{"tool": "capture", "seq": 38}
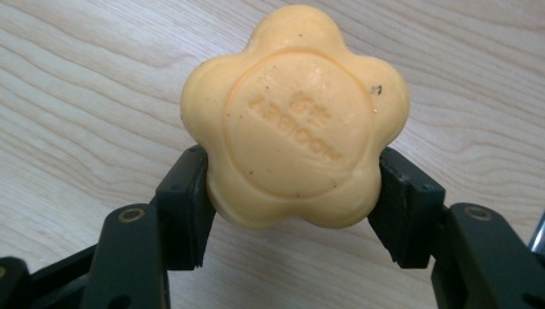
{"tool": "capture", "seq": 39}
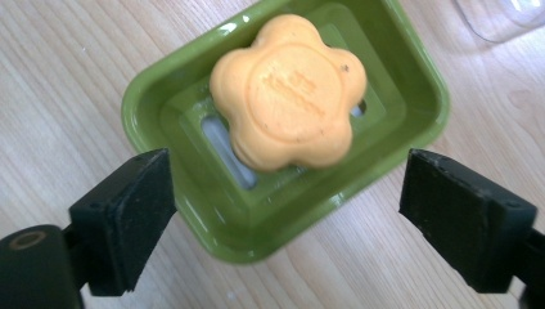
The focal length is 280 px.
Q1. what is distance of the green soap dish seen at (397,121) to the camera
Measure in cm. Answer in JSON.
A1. {"value_cm": 13.8}

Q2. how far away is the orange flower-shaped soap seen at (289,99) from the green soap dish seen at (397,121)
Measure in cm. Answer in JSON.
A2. {"value_cm": 6.5}

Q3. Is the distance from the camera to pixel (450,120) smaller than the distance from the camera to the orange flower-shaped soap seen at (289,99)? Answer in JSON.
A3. {"value": false}

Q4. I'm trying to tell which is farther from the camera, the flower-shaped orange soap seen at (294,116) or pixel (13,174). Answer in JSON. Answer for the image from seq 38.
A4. {"value": "pixel (13,174)"}

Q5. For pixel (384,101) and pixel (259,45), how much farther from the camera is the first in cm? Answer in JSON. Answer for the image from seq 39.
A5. {"value_cm": 3.5}

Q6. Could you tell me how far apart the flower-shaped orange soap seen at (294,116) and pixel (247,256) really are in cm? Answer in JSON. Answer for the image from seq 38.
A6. {"value_cm": 10.3}

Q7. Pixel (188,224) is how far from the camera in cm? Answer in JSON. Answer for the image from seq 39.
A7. {"value_cm": 11.2}

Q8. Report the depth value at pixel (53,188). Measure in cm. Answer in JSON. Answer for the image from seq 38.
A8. {"value_cm": 13.5}

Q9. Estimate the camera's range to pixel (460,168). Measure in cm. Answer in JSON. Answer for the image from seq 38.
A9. {"value_cm": 14.4}

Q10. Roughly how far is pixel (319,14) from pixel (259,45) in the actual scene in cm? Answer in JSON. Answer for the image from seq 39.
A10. {"value_cm": 4.6}

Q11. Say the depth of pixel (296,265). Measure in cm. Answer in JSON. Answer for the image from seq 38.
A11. {"value_cm": 14.1}

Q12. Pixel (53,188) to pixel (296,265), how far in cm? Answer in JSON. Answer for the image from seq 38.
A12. {"value_cm": 12.5}

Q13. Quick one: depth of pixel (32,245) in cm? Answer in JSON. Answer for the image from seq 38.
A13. {"value_cm": 13.7}

